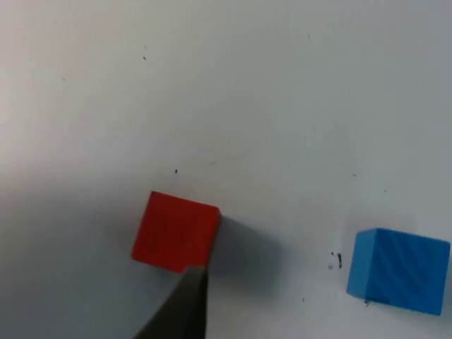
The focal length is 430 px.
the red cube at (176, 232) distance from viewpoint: 12 in
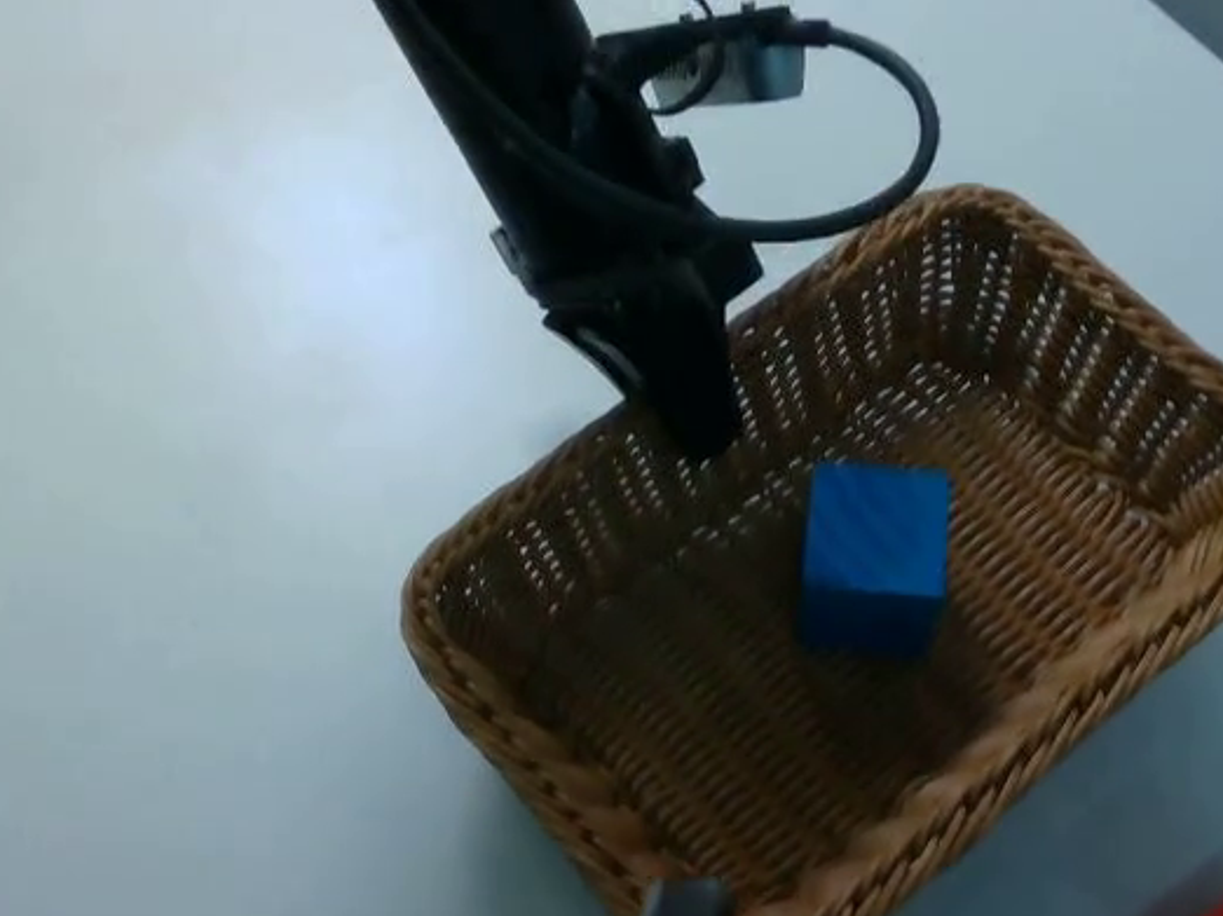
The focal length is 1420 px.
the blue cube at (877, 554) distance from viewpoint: 20 in
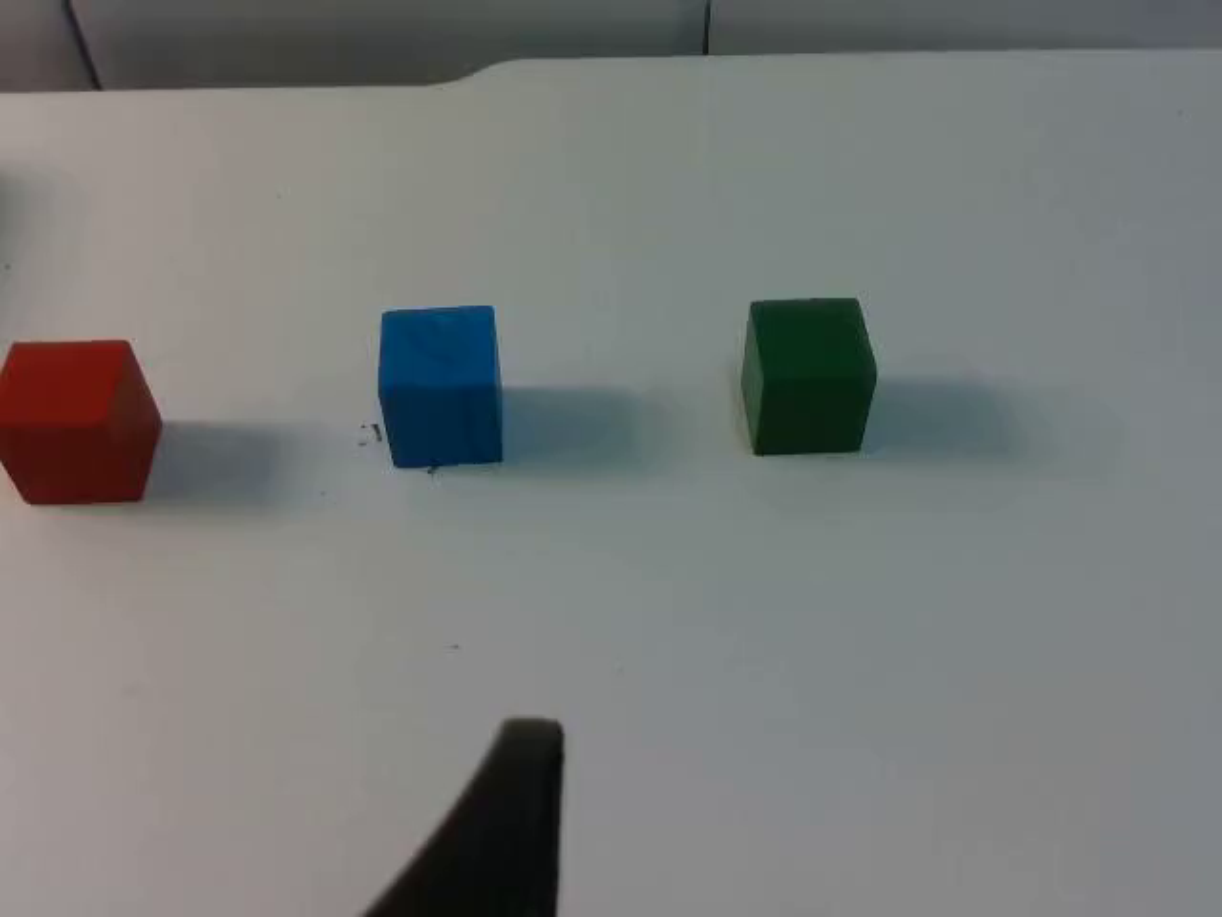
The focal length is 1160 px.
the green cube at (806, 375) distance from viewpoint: 19 in
